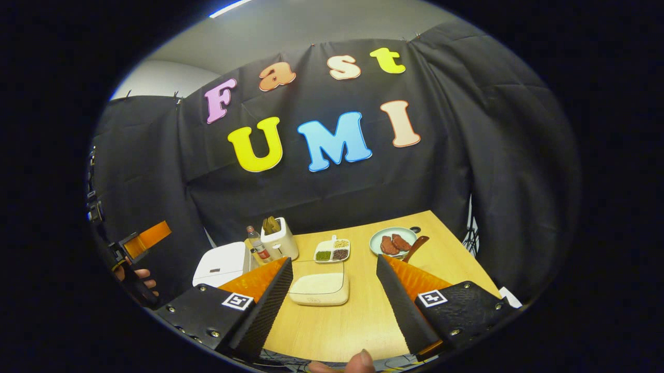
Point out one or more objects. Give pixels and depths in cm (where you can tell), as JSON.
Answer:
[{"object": "wooden table", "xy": [363, 319]}, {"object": "wooden spoon", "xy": [422, 240], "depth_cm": 37.0}, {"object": "small bottle", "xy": [255, 242], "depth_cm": 64.6}, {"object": "white toaster", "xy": [280, 237], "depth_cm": 63.6}, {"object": "white rice cooker", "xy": [220, 268], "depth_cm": 45.8}]

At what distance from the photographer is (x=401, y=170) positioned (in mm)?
877

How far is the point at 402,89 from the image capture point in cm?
76.1

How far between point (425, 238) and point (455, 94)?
89.3 centimetres

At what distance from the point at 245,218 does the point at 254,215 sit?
0.07 meters

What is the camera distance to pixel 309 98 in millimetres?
799

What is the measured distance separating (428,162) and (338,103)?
2.078 ft

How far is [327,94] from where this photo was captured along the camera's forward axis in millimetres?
796

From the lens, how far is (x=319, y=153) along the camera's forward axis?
0.88 meters

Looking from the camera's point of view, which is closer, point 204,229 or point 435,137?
point 435,137

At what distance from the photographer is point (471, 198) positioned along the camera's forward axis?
2.396 ft

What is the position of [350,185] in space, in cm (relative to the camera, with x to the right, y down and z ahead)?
(10.1, -0.8, 91.8)

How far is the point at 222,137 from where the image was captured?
798mm

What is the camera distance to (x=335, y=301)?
385mm

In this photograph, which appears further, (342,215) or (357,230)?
(342,215)

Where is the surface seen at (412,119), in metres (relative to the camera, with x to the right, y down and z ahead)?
(0.458, -0.436, 0.803)

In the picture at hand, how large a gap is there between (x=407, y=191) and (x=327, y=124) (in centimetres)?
62.2

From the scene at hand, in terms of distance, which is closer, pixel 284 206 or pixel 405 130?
pixel 405 130
